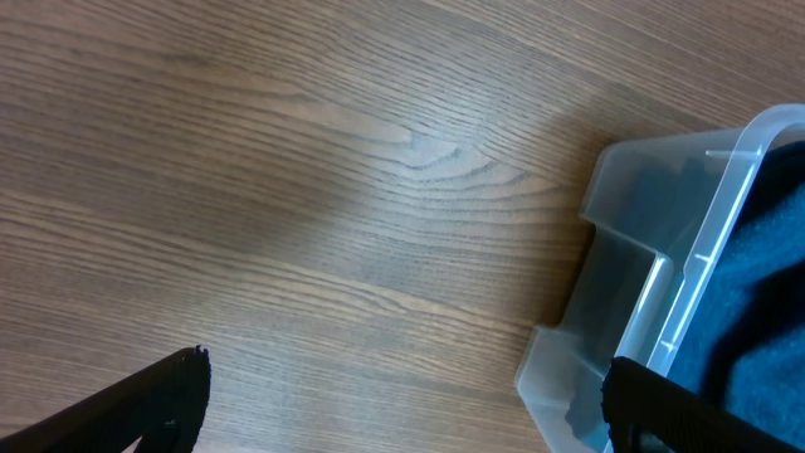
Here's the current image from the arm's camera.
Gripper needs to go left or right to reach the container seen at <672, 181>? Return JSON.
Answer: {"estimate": "right"}
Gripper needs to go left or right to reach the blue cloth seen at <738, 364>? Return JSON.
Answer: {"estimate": "right"}
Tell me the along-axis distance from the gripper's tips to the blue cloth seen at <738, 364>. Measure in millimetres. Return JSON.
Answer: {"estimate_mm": 109}
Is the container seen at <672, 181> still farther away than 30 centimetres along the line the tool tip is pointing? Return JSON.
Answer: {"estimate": false}
